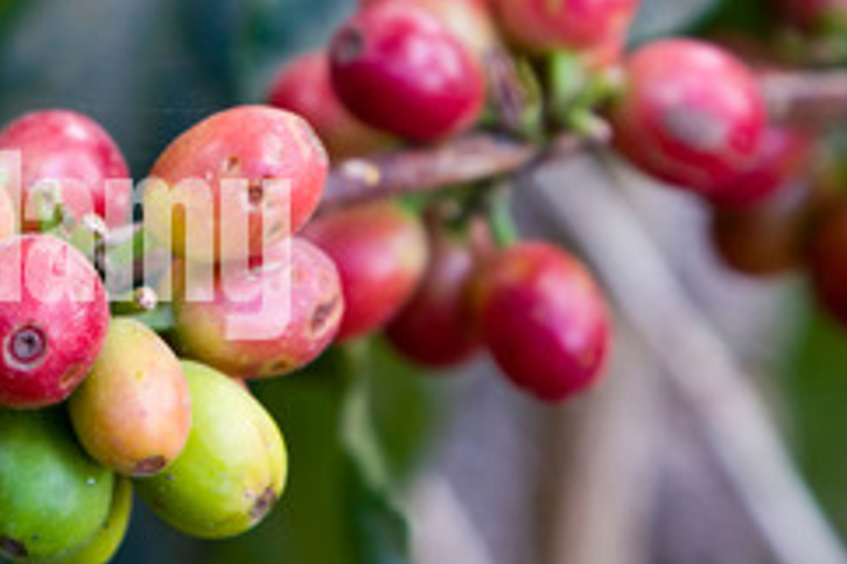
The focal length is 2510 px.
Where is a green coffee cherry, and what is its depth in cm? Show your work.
Location: (222, 460)
Edges: (204, 537), (239, 383)
Span in pixels = √((239 − 204)² + (537 − 383)²) = 158 px
Physical span ≈ 1.2 cm
Depth = focal length × physical span ÷ span in pixels = 2510 × 1.2 ÷ 158 = 19.1 cm
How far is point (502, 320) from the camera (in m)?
0.236
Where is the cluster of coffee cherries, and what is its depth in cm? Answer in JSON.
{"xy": [50, 310], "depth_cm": 18.6}
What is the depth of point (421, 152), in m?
0.235
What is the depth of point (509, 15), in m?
0.243
